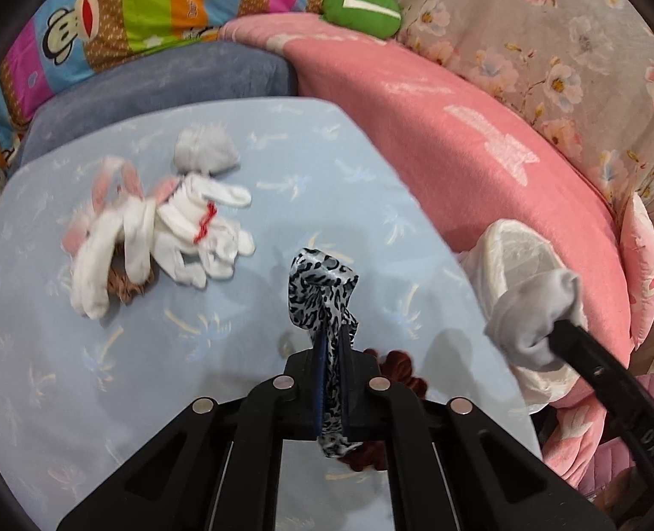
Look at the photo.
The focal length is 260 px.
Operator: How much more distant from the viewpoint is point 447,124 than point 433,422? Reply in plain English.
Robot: Roughly 29.6 centimeters.
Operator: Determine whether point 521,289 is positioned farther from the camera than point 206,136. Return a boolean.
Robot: false
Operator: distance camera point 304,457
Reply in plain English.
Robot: Somewhere near 13.8 centimeters.
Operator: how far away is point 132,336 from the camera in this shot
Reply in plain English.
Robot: 14.9 centimeters.
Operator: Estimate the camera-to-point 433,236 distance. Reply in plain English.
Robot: 26.6 centimeters.
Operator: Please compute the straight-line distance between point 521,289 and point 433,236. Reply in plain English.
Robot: Looks like 15.8 centimeters.
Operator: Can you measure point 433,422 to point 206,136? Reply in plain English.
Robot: Around 26.1 centimeters.
